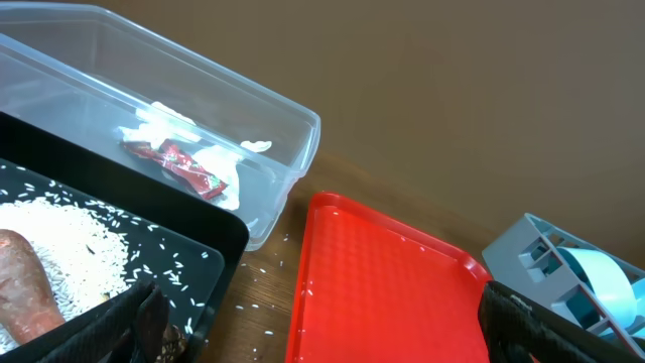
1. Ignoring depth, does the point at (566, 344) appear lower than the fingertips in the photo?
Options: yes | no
yes
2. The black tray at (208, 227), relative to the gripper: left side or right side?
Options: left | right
left
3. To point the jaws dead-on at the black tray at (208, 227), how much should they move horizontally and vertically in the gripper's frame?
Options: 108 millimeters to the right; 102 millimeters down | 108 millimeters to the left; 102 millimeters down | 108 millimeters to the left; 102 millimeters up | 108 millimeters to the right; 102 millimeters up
108 millimeters to the left; 102 millimeters down
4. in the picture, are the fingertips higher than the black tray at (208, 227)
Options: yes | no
no
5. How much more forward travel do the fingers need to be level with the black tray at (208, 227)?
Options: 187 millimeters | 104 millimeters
187 millimeters
